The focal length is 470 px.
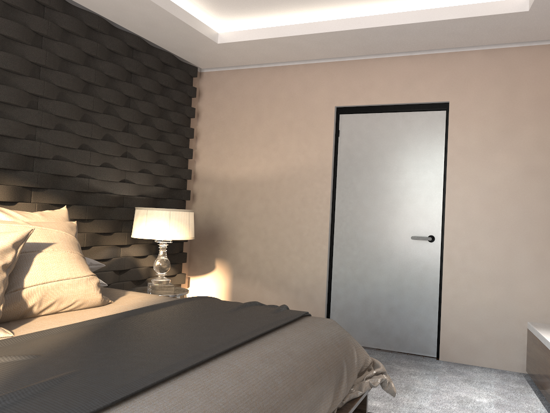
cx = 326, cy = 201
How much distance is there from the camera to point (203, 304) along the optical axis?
2.33 meters

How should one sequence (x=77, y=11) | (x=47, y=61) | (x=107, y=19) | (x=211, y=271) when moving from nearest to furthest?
(x=47, y=61) < (x=77, y=11) < (x=107, y=19) < (x=211, y=271)

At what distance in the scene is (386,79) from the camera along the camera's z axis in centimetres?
406

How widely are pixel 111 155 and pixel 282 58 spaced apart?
167 cm

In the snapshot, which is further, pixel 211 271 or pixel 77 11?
pixel 211 271

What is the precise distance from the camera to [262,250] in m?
4.42

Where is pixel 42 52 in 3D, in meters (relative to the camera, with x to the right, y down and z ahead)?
(-1.84, -0.96, 3.06)

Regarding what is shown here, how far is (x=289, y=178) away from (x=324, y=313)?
4.11ft

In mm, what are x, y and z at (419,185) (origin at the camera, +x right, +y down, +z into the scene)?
(779, -134, 3965)

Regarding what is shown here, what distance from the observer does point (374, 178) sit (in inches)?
162

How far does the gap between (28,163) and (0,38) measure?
0.75 meters

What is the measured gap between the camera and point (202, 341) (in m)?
1.72

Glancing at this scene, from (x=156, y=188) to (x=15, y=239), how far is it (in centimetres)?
229

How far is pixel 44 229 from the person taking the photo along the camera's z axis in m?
2.15

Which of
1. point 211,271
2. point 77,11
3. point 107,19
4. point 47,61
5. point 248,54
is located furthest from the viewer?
point 211,271

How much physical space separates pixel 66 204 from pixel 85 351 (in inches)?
82.2

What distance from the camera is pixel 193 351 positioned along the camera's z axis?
5.24 ft

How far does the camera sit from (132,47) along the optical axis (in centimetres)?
383

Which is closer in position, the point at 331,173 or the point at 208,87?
the point at 331,173

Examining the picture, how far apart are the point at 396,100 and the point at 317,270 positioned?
1.64 meters

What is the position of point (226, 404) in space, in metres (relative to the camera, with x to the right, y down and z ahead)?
(-0.29, 0.59, 1.37)

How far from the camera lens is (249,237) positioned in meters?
4.47

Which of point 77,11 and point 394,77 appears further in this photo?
point 394,77
